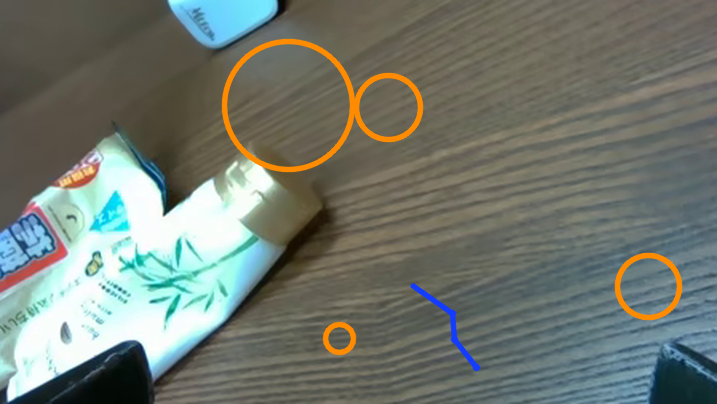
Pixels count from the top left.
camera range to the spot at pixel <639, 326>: 16.1 cm
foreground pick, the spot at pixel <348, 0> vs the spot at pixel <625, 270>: The spot at pixel <625, 270>
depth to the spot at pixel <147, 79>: 54.0 cm
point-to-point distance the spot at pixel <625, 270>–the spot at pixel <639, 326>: 2.0 cm
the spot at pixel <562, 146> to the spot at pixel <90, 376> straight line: 18.9 cm
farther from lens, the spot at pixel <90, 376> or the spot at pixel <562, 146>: The spot at pixel <562, 146>
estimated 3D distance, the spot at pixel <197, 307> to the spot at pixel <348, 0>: 25.3 cm
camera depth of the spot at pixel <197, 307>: 26.2 cm
